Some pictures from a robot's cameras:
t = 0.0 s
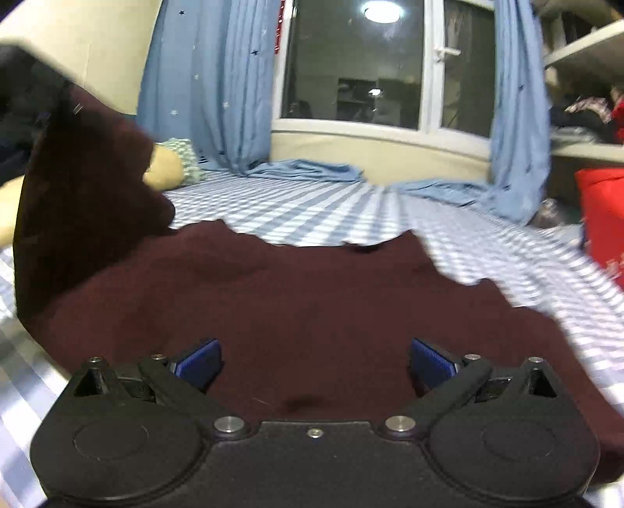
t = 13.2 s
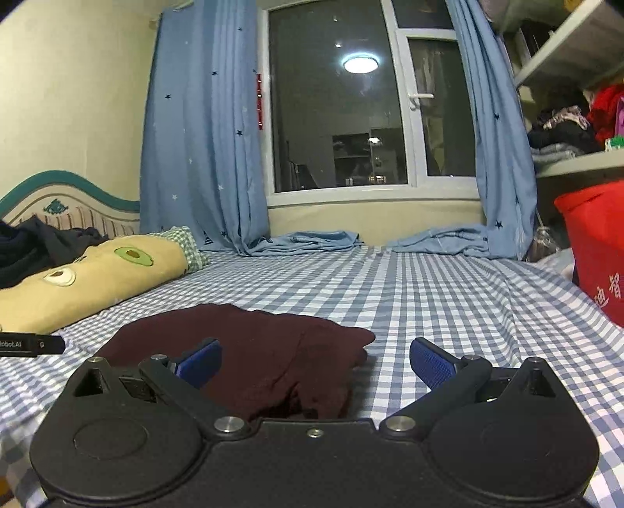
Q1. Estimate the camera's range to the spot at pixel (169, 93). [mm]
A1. approx. 1466 mm

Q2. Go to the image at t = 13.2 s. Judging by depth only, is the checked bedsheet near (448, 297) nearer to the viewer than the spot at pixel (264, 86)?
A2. yes

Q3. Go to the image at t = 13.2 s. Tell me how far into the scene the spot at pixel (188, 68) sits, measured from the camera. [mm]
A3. approx. 1377 mm

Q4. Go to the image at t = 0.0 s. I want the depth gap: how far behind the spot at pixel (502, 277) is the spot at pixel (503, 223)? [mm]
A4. approx. 416 mm

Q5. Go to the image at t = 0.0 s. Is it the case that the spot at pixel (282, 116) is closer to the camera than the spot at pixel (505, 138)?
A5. no

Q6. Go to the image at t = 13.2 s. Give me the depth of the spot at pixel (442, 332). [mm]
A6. approx. 442 mm

